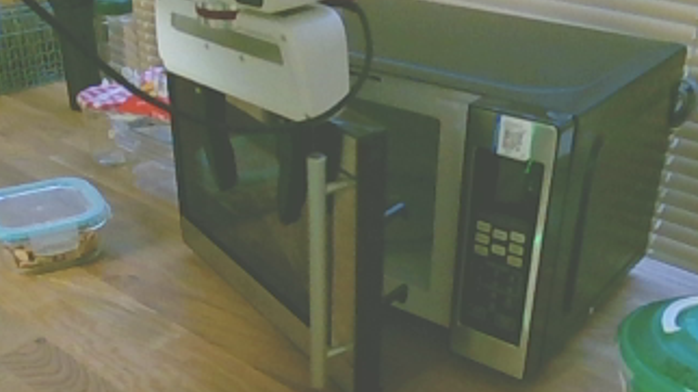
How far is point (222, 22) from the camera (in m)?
0.640
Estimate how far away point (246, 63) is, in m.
0.633
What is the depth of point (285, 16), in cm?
56.7
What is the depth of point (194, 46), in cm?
67.8
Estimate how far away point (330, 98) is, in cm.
59.6
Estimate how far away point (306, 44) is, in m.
0.571
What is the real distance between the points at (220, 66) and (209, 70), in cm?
1.7
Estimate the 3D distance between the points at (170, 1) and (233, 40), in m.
0.080
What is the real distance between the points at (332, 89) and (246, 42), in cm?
8.2
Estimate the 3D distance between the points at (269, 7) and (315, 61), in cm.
4.6
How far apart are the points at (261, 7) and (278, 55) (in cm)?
3.5
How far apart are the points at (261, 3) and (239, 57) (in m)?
0.075
